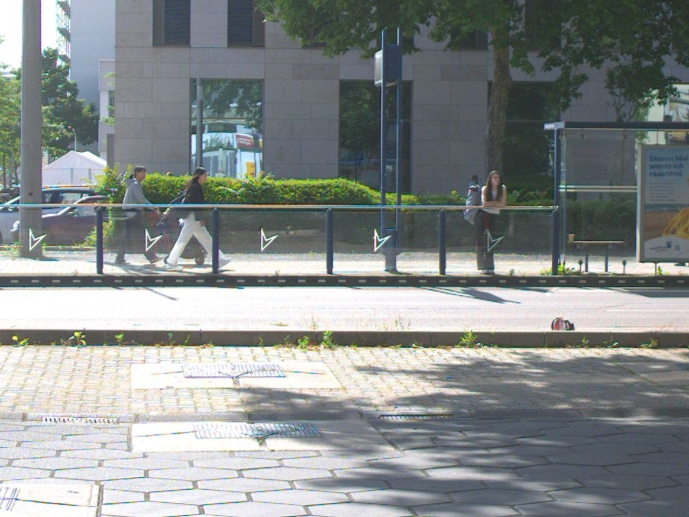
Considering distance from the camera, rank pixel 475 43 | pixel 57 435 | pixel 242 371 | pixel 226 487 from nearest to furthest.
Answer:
pixel 226 487 → pixel 57 435 → pixel 242 371 → pixel 475 43

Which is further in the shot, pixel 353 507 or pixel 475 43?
pixel 475 43

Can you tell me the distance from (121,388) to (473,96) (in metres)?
54.0

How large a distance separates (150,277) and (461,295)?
4.84m

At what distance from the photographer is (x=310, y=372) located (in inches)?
622

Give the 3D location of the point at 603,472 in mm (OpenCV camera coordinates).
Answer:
(1419, 1161, 11180)

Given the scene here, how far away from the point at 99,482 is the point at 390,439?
2677 millimetres

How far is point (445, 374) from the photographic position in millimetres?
15949

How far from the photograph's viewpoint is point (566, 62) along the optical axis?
5805 cm

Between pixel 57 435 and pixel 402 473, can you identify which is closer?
pixel 402 473

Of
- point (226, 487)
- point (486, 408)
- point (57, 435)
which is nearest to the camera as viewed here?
point (226, 487)

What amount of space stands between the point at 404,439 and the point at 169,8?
56.0m

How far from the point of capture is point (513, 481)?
35.8ft

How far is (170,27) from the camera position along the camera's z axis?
67533 millimetres

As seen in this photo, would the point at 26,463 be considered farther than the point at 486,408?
No

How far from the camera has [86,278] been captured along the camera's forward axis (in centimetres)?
3097

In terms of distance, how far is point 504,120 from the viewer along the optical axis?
2693 inches

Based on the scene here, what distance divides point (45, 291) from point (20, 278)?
1139 millimetres

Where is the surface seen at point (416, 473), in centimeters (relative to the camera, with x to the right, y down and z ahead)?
(39, 117, 1112)

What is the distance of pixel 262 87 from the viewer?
68002 mm

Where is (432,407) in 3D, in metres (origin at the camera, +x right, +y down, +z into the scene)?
(0.61, 1.03, 14.12)

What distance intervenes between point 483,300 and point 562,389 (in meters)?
13.8

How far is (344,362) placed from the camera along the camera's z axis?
16644mm
